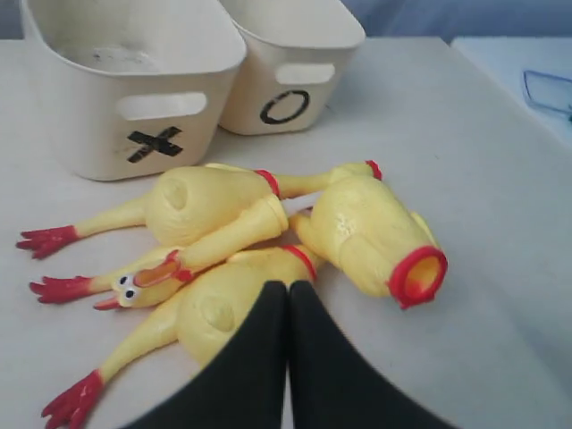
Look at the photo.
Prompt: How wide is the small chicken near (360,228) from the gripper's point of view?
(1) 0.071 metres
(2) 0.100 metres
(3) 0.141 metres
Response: (1)

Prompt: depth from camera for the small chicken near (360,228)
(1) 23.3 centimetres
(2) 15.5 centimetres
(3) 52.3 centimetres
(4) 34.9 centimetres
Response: (4)

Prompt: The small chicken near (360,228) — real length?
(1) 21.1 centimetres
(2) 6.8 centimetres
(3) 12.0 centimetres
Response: (3)

